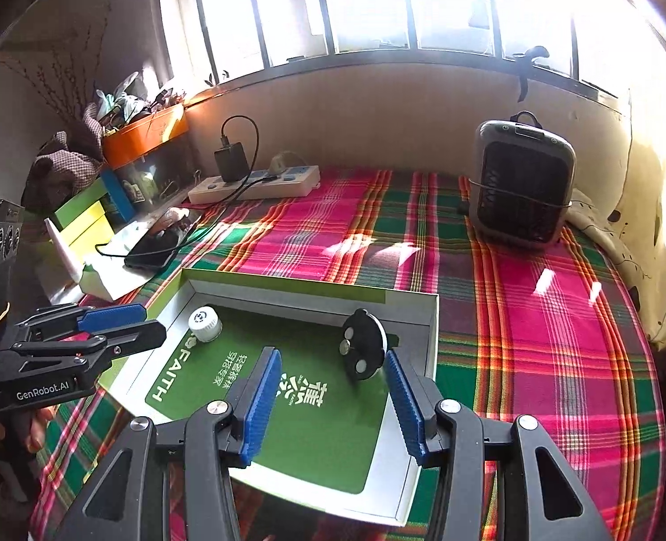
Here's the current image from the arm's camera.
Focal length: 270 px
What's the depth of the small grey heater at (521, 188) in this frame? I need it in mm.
220 mm
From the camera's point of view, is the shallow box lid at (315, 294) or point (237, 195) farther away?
Point (237, 195)
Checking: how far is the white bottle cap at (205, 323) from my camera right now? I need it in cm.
20.9 cm
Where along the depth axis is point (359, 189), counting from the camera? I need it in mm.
409 mm
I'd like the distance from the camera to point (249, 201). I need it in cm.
43.7 cm
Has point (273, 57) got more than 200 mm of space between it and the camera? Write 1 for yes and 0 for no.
1
